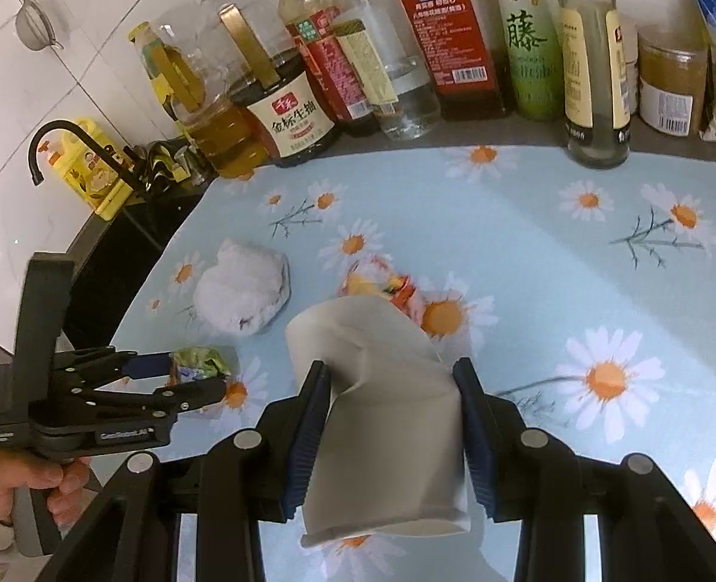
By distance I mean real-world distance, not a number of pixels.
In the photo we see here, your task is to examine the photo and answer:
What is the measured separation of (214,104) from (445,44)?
0.935 feet

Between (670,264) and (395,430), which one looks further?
(670,264)

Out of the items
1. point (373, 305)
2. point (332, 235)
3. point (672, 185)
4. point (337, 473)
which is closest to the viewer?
point (337, 473)

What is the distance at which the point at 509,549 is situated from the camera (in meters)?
0.133

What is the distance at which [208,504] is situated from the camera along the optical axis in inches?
2.31

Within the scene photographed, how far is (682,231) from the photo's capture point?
0.169m

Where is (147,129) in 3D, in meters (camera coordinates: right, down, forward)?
(-0.473, -0.349, 0.658)

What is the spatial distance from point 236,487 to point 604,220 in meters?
0.251

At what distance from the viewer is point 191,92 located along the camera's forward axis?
1.191 feet

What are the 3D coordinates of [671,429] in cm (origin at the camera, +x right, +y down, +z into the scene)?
(15.4, 7.2, 12.3)

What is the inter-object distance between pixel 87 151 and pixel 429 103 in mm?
760

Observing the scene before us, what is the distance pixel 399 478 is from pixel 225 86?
0.450 metres

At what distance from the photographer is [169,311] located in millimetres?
366

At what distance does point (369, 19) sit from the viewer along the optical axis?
0.800 ft

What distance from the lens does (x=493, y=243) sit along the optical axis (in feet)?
0.771

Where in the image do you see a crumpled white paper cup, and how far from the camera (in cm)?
[386,423], 10.0 cm

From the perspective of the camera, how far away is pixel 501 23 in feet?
0.776

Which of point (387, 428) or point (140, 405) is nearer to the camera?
point (387, 428)
